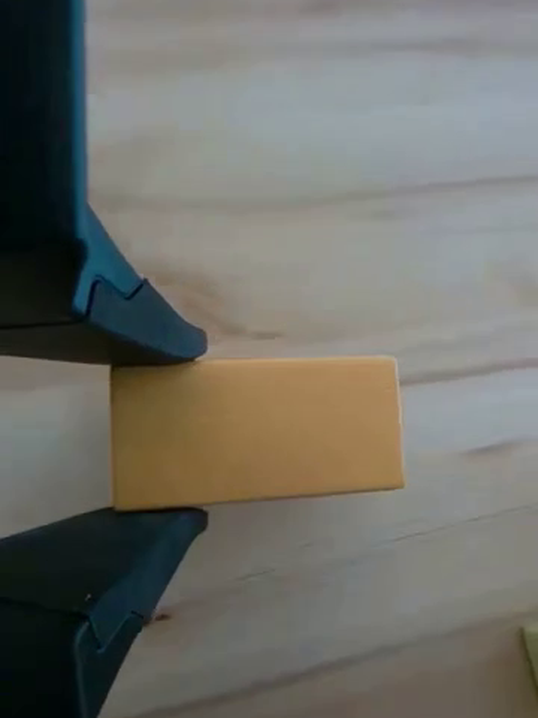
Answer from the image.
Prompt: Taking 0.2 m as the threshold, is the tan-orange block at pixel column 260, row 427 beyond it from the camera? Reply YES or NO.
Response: NO

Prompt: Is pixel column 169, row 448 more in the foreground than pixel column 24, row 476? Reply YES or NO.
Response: YES

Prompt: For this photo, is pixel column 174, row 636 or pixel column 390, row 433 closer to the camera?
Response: Pixel column 390, row 433

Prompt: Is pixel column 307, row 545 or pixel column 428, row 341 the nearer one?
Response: Pixel column 307, row 545

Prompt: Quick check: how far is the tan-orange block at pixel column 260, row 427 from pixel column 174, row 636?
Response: 0.082 m

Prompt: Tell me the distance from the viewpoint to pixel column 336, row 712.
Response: 0.136 m

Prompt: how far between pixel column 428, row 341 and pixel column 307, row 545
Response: 0.081 m

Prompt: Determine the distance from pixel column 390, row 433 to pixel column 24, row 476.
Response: 0.108 m

